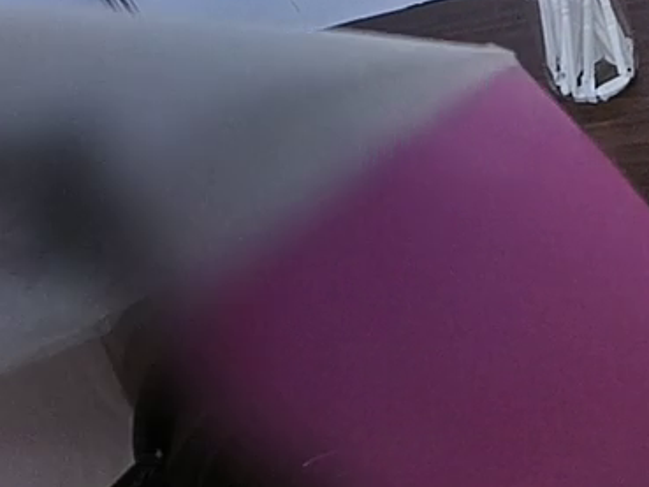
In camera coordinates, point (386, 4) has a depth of 0.698 metres.
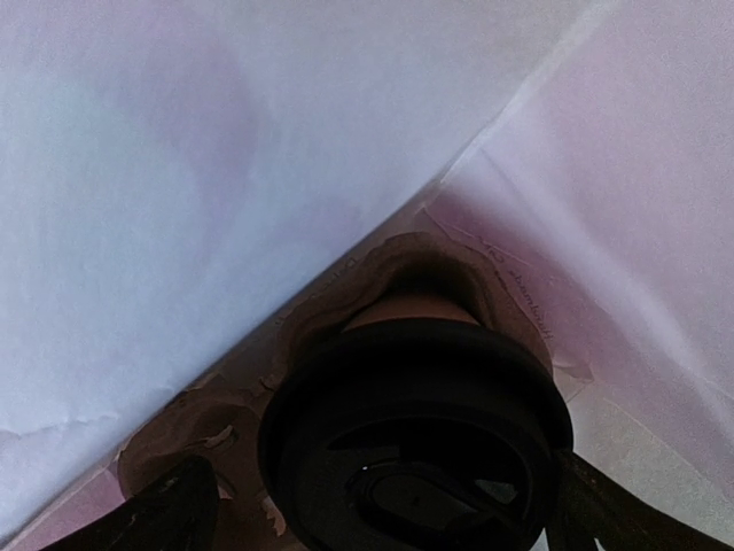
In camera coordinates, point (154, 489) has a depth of 0.070 metres.
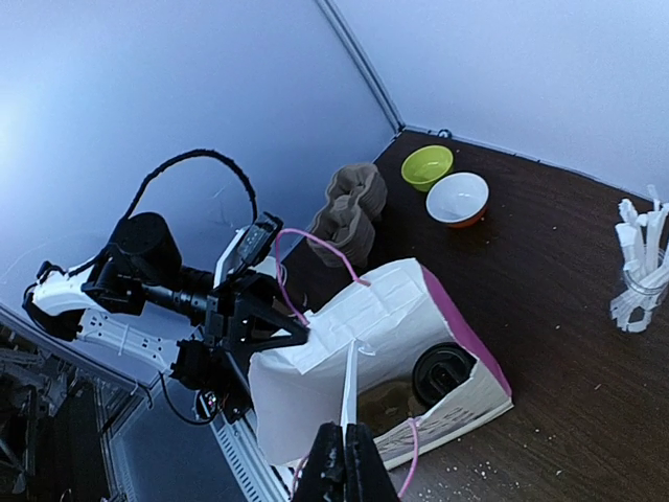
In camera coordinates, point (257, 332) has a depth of 0.367 metres.
